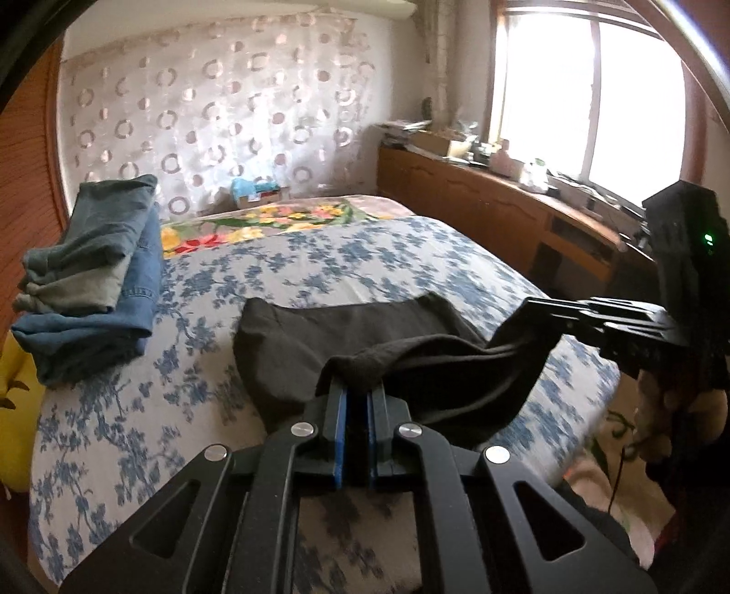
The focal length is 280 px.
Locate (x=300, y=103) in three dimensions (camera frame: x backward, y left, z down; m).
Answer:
(-1.501, 0.379, -1.368)

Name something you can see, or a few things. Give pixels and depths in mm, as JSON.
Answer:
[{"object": "low wooden cabinet", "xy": [502, 214], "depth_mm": 1279}, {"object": "flowered bedspread", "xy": [320, 260], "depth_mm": 372}]

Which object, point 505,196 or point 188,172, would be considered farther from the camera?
point 188,172

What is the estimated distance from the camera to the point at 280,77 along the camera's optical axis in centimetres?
133.1

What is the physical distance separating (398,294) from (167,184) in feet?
6.081

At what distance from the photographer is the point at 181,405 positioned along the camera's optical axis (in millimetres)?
185

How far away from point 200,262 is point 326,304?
0.210m

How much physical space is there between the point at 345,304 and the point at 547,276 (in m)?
1.476

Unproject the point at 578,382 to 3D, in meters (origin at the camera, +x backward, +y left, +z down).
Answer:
(-0.223, -0.231, 0.077)

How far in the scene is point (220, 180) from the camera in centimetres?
158.9

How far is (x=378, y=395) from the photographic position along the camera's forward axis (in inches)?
3.74

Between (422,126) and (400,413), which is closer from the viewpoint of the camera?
(400,413)

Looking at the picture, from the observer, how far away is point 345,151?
184.1cm

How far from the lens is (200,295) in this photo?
0.298 m

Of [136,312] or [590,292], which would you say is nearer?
[136,312]

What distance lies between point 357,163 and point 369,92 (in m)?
0.579

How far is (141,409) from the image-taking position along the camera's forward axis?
6.80 inches

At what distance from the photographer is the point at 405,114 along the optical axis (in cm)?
186.3
